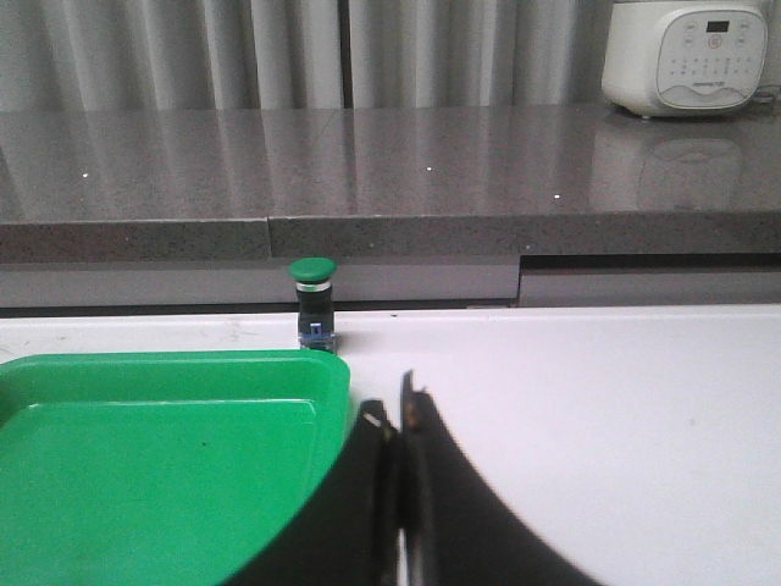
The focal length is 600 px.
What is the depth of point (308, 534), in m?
0.071
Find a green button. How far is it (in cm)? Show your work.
Pixel: (315, 269)
Endpoints: (289, 270), (334, 270)
Span in the image = 334 - 289 = 45 px
Actual span ≈ 3.5 cm
Distance = focal length × actual span / span in the image = 600 × 3.5 / 45 = 46.7 cm
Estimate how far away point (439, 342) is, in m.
0.513
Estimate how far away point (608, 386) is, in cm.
44.9
